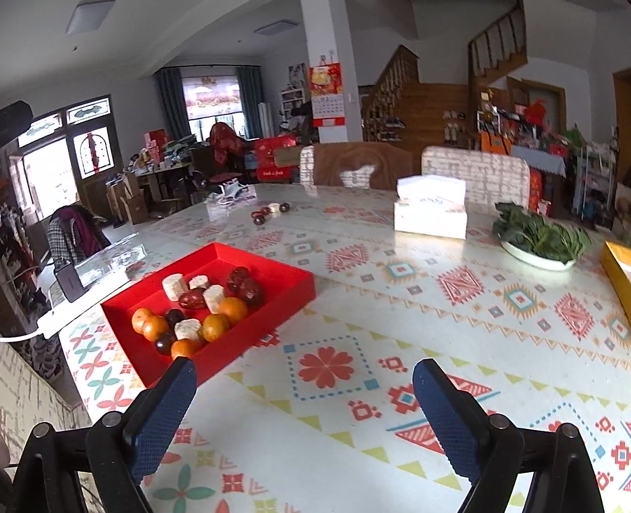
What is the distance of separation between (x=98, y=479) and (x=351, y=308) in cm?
31.9

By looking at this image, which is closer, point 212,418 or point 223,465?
point 223,465

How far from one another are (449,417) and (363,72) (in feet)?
19.892

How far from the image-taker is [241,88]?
6170 mm

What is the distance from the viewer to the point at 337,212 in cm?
67.3

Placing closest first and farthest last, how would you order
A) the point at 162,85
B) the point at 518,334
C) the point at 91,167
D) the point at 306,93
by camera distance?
1. the point at 518,334
2. the point at 91,167
3. the point at 162,85
4. the point at 306,93

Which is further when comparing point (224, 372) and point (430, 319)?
point (430, 319)

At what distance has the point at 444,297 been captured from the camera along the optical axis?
1.106ft

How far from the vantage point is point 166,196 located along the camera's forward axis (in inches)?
158.68

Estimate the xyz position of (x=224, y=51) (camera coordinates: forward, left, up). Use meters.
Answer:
(5.144, 2.025, 4.870)

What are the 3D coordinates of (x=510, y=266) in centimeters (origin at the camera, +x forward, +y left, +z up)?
(38.5, -31.9, -0.9)

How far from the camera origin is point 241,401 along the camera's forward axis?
22.8cm

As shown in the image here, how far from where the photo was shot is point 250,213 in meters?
0.740

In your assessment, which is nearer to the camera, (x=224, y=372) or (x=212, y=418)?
(x=212, y=418)

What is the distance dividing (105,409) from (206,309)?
7.48 inches

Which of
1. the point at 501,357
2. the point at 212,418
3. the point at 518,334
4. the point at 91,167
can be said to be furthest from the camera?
the point at 91,167

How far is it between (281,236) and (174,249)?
0.247m

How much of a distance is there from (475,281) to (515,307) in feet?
0.244

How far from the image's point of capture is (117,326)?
0.331 metres

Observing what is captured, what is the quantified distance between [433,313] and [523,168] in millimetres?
832

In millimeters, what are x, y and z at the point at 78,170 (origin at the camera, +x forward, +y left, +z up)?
(3593, 4158, 1661)

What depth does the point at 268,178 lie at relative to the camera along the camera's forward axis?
294.8 centimetres

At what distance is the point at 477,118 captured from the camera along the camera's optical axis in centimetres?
232.1
